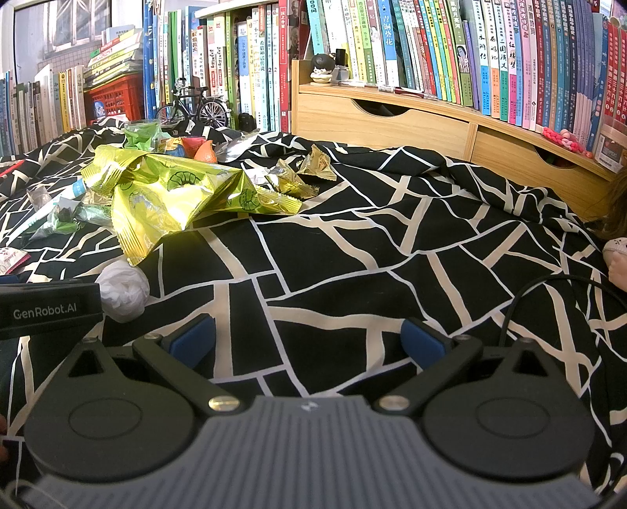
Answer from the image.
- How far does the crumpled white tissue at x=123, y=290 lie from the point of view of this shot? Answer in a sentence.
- It's 0.141 m away.
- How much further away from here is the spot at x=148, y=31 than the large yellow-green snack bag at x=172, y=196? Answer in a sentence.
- The spot at x=148, y=31 is 0.203 m farther back.
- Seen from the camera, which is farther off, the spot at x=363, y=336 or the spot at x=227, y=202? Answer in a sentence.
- It would be the spot at x=227, y=202.
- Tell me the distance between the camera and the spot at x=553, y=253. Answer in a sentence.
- It's 0.210 m away.
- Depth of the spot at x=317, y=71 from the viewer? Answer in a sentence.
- That's 0.352 m.
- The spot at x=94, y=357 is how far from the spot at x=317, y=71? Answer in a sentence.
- The distance is about 0.409 m.
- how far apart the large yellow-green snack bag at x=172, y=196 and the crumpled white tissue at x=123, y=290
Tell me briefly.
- Approximately 0.072 m.
